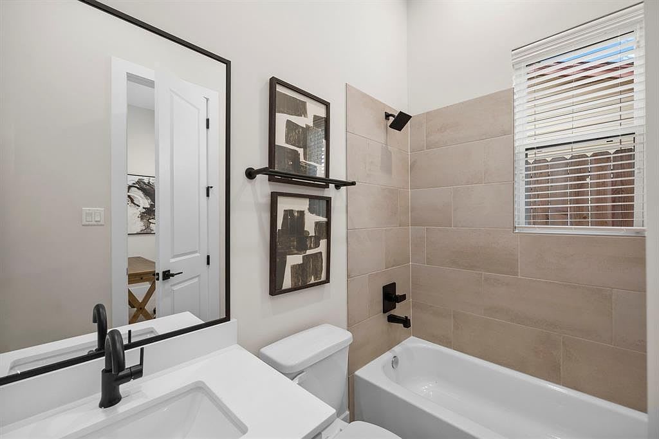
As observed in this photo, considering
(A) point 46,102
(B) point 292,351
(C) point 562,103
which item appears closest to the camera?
(A) point 46,102

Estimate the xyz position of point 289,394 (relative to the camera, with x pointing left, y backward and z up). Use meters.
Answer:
(0.11, -0.80, -0.47)

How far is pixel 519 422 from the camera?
5.18ft

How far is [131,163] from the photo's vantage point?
90 centimetres

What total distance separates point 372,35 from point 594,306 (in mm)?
1937

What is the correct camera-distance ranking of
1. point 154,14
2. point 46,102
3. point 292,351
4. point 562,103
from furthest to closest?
point 562,103, point 292,351, point 154,14, point 46,102

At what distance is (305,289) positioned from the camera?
1452mm

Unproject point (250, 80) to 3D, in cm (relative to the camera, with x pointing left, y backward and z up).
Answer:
(33, -122, 57)

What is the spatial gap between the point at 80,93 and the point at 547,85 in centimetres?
209

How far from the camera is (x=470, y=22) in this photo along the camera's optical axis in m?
1.85

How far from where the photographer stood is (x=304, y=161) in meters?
1.42

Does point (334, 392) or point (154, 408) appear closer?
point (154, 408)

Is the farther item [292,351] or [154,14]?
[292,351]

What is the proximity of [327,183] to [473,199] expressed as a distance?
0.96 meters

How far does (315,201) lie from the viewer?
148cm

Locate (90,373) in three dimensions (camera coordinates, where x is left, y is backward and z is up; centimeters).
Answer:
(66, -81, -43)

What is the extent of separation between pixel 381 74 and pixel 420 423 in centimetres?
198

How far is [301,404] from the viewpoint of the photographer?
758 millimetres

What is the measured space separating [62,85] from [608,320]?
2319mm

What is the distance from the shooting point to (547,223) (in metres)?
1.62

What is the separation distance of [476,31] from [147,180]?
79.7 inches

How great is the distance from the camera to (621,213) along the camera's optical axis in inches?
55.6
